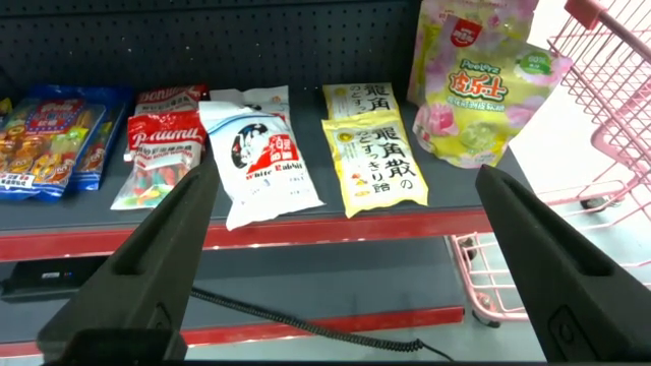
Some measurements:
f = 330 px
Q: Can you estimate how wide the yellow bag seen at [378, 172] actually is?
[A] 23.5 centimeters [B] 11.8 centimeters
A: [B] 11.8 centimeters
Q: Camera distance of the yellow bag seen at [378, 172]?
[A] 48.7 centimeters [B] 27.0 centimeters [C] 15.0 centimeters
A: [A] 48.7 centimeters
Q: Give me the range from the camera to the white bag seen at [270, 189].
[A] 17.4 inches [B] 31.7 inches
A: [A] 17.4 inches
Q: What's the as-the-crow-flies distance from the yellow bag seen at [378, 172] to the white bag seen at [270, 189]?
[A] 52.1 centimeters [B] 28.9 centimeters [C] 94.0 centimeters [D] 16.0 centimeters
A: [D] 16.0 centimeters
